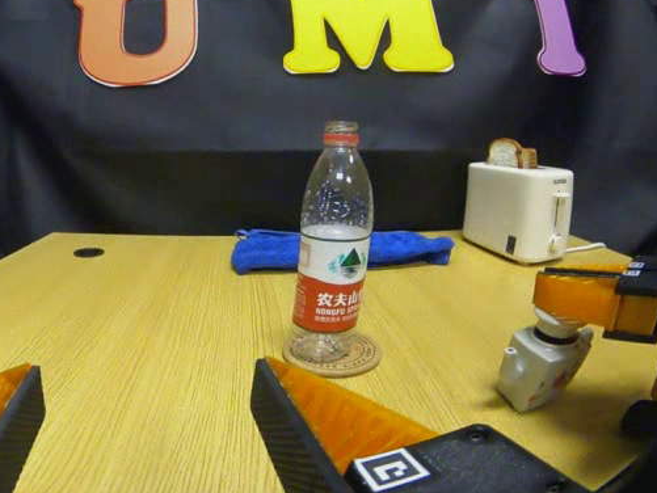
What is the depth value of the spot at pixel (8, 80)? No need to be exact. 654 millimetres
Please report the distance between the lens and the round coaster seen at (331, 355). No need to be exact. 348 millimetres
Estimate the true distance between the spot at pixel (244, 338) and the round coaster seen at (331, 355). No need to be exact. 100 millimetres
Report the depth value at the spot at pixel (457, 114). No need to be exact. 823 millimetres
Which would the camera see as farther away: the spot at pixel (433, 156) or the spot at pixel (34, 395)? the spot at pixel (433, 156)
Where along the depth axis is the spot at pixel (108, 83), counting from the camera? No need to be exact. 715 millimetres
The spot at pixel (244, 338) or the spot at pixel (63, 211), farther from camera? the spot at pixel (63, 211)
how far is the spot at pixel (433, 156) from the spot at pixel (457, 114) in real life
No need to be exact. 115 millimetres
